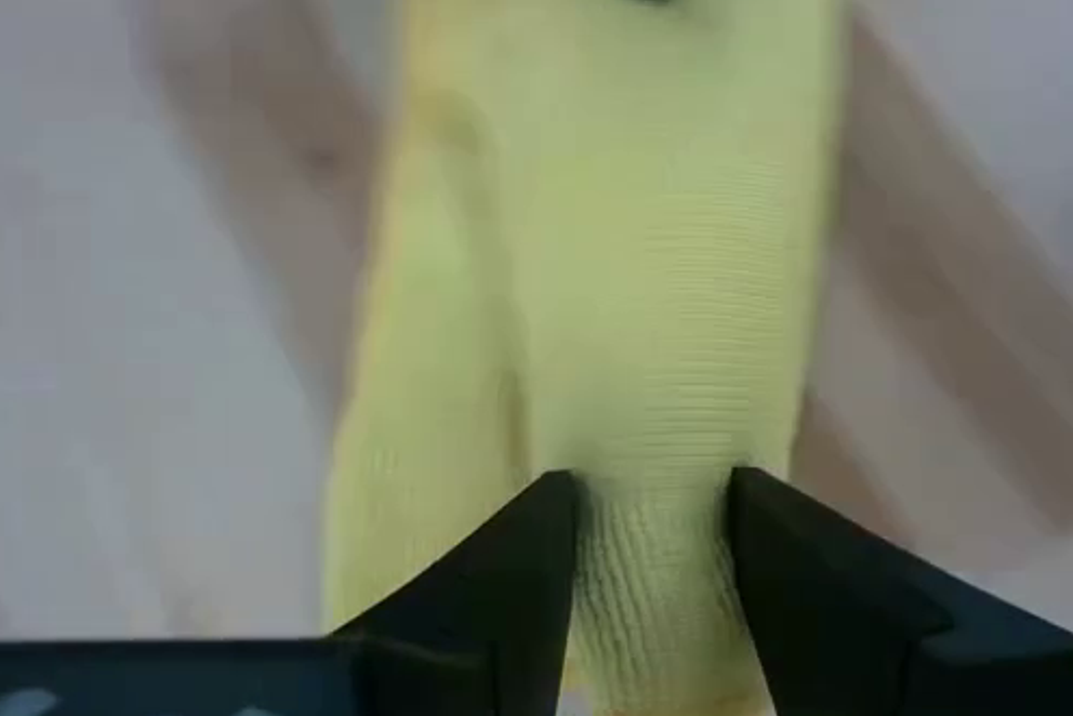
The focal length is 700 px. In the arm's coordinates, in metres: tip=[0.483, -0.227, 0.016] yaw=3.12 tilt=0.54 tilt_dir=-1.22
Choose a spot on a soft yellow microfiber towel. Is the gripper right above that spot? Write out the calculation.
Soft yellow microfiber towel: pixel (587, 332)
Where the gripper would land: (646, 501)
Offset right in the image ≈ -0.007 m
Offset up in the image ≈ 0.025 m
Image right, in the arm's axes = (cos(yaw), sin(yaw)) = (cos(3.12), sin(3.12)) = (-1.000, 0.022)
Image up, in the arm's axes = (-sin(yaw), cos(yaw)) = (-0.022, -1.000)
Move = offset right × image right + offset up × image up = -0.007 × (-1.000, 0.022) + 0.025 × (-0.022, -1.000) = (0.006, -0.025) m
Goal = tip + move = (0.483, -0.227) + (0.006, -0.025) = (0.489, -0.252) m
Length of the move = √(0.006² + (-0.025)²) = 0.026 m
Lined up (within 0.02 m)? 0.026 ≥ 0.02, so no
